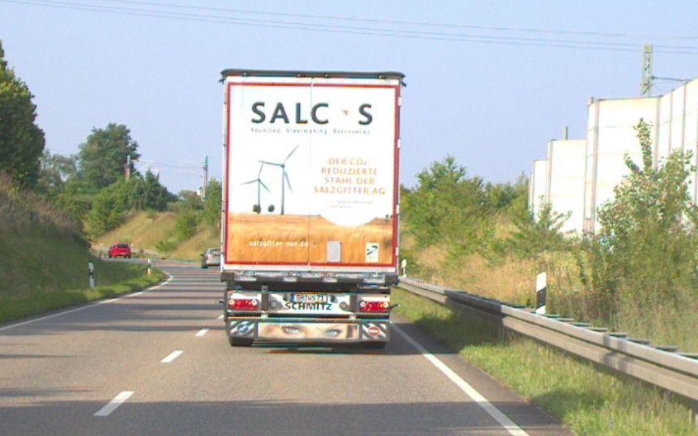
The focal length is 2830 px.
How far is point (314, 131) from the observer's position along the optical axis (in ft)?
130

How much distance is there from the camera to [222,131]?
130 ft

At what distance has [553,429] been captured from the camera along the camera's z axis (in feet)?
77.7

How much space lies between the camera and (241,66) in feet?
130

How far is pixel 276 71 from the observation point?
39544 mm

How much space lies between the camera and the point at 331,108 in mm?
39660

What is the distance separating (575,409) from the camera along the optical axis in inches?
1016

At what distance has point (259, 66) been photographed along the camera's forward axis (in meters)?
39.7

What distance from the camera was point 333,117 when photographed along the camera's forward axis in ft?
130
